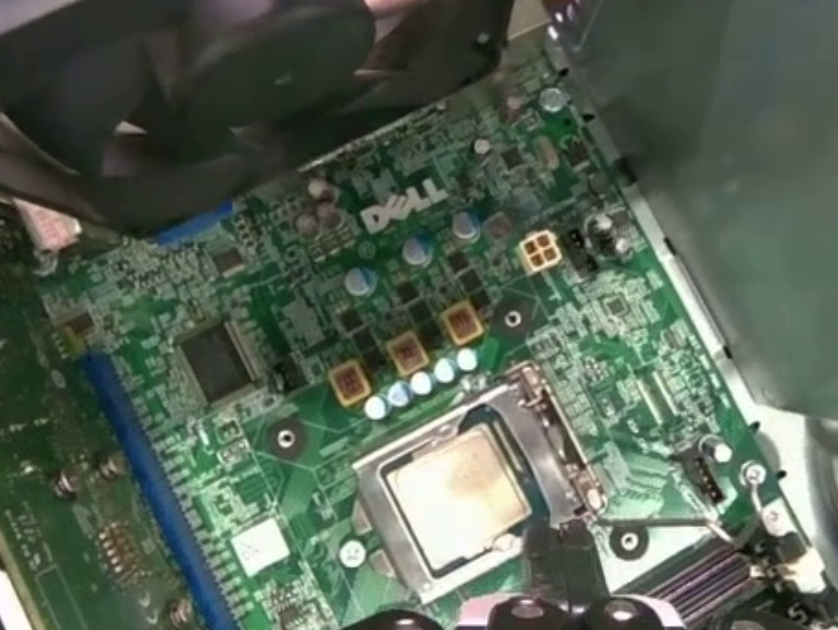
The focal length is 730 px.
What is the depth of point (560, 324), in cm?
22.6
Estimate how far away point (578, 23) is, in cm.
22.3
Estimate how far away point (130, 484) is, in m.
0.19
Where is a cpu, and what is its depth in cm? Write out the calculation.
Pixel: (460, 497)
Edges: (406, 525), (512, 472)
Size in the image = √((512 - 406)² + (525 - 472)²) = 119 px
Real size ≈ 3.4 cm
Depth = focal length · real size / size in the image = 730 · 3.4 / 119 = 20.9 cm
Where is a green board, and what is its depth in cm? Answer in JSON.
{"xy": [275, 335], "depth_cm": 21.8}
